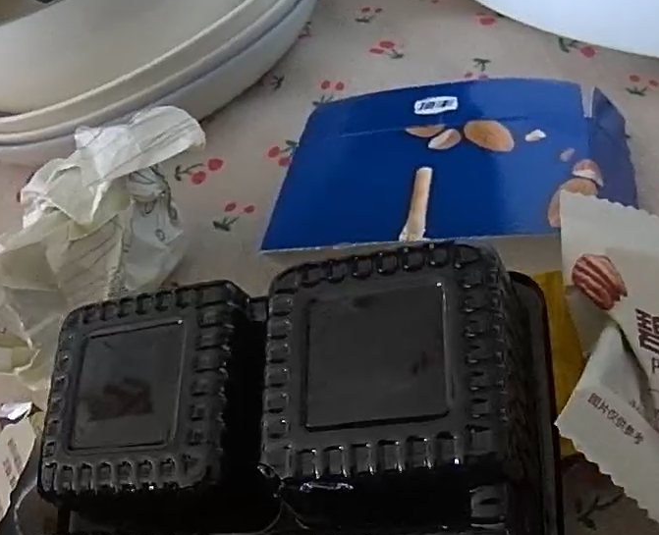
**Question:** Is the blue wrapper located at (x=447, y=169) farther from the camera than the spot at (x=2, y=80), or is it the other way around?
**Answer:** The spot at (x=2, y=80)

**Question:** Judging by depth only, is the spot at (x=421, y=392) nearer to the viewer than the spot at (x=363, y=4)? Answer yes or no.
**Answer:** Yes

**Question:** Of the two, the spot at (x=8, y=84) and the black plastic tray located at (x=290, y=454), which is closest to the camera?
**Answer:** The black plastic tray located at (x=290, y=454)

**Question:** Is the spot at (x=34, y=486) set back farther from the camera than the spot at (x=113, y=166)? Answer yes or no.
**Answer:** No

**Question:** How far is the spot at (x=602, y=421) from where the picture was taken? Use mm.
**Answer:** About 114 mm

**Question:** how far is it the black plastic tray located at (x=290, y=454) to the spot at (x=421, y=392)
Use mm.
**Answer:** About 24 mm

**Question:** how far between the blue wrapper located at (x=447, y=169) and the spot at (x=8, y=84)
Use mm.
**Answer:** About 163 mm

